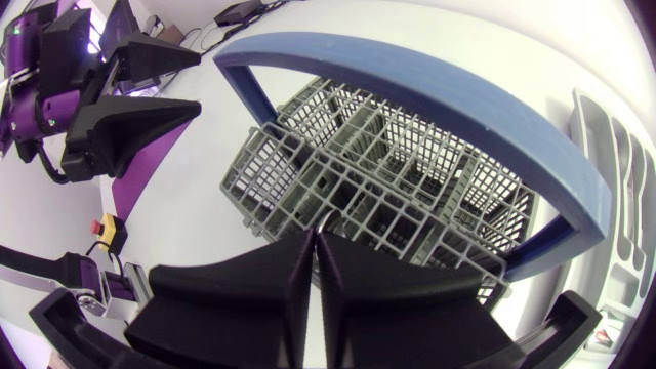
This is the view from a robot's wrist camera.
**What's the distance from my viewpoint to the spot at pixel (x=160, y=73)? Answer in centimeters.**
Roughly 17.5cm

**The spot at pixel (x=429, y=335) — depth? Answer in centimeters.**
Roughly 3.1cm

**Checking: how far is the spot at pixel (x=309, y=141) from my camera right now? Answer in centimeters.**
Roughly 17.2cm

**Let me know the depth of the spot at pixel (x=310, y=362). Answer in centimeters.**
Roughly 19.6cm

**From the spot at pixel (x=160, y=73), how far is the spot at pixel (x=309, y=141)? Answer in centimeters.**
Roughly 16.6cm

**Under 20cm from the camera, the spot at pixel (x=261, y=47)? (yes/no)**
Yes

